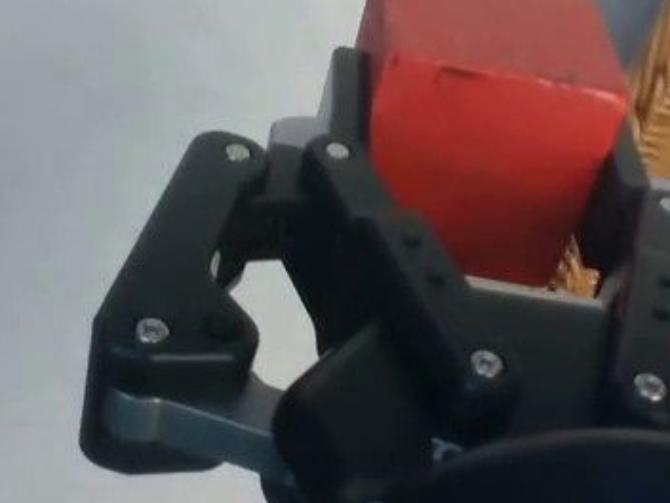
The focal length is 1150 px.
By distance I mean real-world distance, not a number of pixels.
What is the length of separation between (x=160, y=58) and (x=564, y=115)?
0.876 ft

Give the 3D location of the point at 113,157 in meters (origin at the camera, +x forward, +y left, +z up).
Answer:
(0.458, 0.088, 0.037)

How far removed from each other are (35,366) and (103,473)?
0.230 feet

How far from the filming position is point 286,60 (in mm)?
442

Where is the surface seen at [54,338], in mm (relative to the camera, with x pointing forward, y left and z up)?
(503, 122, -38)

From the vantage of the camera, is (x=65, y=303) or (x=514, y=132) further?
(x=65, y=303)

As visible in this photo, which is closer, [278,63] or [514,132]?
[514,132]

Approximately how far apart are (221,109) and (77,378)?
148 millimetres

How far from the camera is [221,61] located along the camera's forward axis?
440 millimetres

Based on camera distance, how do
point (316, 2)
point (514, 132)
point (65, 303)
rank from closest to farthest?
point (514, 132) < point (316, 2) < point (65, 303)

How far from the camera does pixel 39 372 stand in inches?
20.19

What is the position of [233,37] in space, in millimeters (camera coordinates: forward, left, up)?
(435, 38, 80)

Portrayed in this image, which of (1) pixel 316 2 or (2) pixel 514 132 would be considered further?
(1) pixel 316 2

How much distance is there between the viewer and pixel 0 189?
0.46m

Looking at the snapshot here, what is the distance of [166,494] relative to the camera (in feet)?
1.83

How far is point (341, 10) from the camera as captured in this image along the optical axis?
0.43 metres

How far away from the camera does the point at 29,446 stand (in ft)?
1.76

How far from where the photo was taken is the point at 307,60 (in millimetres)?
442

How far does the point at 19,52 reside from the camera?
43.2 cm

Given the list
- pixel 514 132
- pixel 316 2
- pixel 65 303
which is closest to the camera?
pixel 514 132

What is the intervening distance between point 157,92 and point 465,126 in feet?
0.87

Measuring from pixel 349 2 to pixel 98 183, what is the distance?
124 millimetres

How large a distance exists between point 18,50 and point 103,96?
0.114 ft
